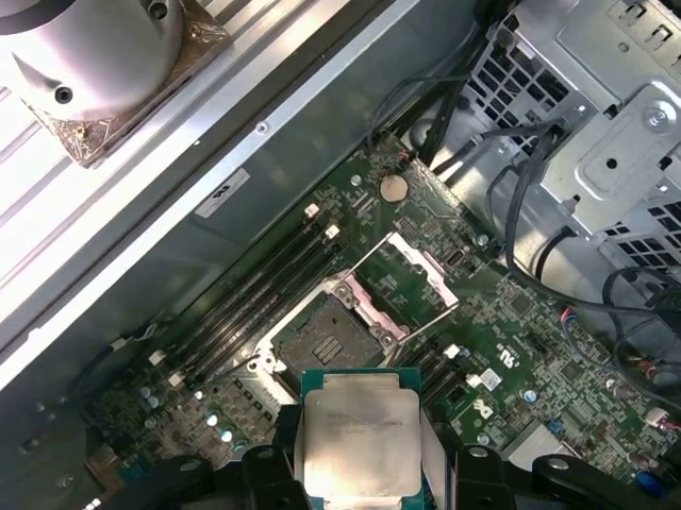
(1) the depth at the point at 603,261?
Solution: 31.6 cm
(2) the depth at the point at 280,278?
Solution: 30.4 cm
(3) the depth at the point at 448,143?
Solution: 32.8 cm
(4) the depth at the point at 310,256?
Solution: 30.2 cm
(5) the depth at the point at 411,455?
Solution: 15.2 cm
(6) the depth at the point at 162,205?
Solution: 15.9 cm
